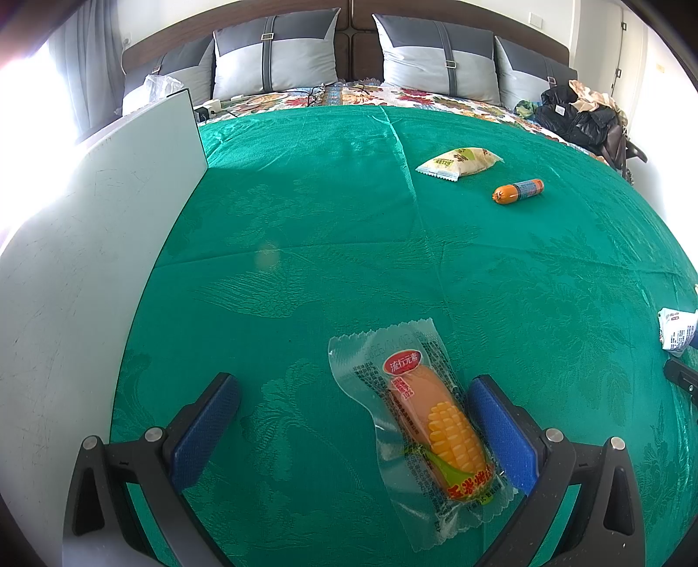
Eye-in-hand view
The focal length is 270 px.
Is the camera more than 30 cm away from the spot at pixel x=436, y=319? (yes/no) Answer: no
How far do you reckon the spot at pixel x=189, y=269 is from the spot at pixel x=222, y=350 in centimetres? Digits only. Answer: 6.9
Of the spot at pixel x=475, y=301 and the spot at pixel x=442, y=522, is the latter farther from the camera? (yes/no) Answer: no
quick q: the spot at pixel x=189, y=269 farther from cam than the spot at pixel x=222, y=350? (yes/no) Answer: yes
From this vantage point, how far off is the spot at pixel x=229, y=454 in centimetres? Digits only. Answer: 9.2
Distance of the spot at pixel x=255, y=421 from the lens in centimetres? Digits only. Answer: 10.1
